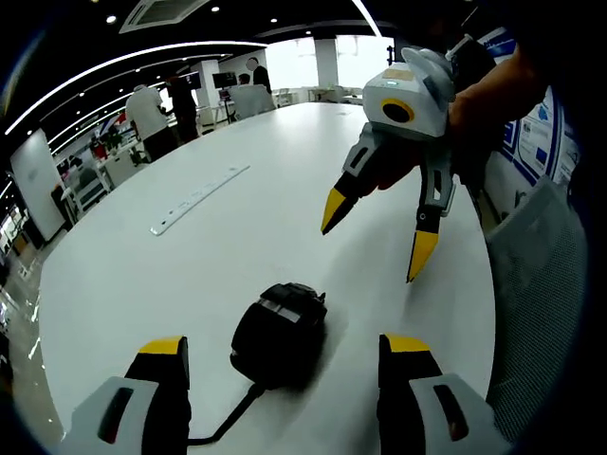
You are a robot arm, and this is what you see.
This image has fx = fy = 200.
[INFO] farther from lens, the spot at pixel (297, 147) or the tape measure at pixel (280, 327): the spot at pixel (297, 147)
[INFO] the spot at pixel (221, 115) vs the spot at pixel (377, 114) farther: the spot at pixel (221, 115)
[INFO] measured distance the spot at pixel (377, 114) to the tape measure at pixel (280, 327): 7.2 in
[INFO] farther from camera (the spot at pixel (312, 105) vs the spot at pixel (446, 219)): the spot at pixel (312, 105)
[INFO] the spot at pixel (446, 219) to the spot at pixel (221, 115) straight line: 198.5 in
